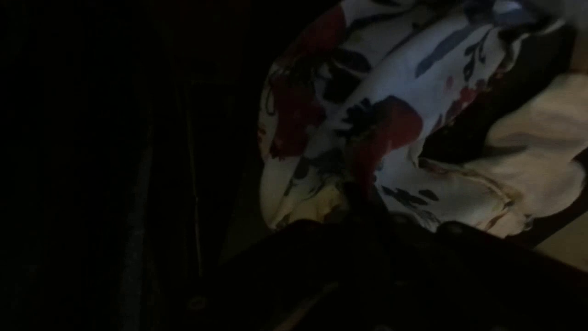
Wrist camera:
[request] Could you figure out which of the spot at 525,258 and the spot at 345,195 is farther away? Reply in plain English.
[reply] The spot at 345,195, by depth.
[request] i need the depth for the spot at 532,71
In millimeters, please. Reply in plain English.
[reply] It's roughly 240 mm from the lens.
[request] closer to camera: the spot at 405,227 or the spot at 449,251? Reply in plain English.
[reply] The nearer one is the spot at 449,251.
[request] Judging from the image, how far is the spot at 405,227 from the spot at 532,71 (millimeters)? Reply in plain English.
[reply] Looks like 196 mm.
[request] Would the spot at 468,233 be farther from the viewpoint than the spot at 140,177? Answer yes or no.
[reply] no
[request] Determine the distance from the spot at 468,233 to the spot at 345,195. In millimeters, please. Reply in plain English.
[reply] Somewhere around 54 mm.
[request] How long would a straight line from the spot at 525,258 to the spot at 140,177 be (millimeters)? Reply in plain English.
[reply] It's about 220 mm.
